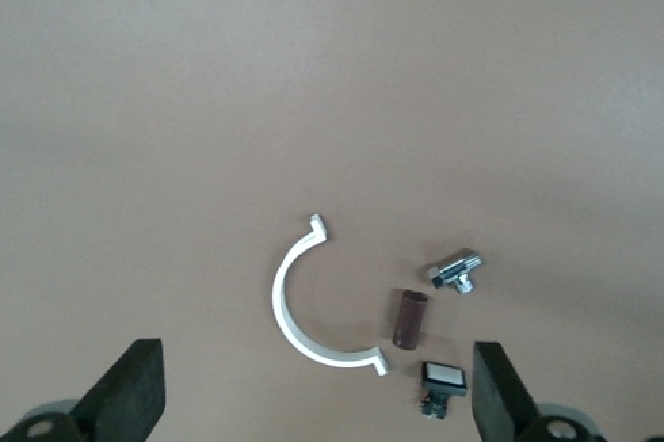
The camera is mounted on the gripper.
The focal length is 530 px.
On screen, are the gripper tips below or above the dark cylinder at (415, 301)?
The gripper tips appear below the dark cylinder at (415, 301) in the photo.
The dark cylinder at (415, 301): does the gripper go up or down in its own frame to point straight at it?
To aim directly at the dark cylinder at (415, 301), the end effector must shift, in its own frame, down.
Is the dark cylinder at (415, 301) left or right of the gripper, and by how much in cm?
To be in line with the dark cylinder at (415, 301), the fingertips should slide 8 centimetres right.
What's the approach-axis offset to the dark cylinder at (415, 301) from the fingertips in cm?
Counting only the direction the gripper points, the dark cylinder at (415, 301) is ahead of the jaw tips by 41 centimetres.
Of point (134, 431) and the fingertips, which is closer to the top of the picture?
The fingertips are closer to the top edge than point (134, 431).
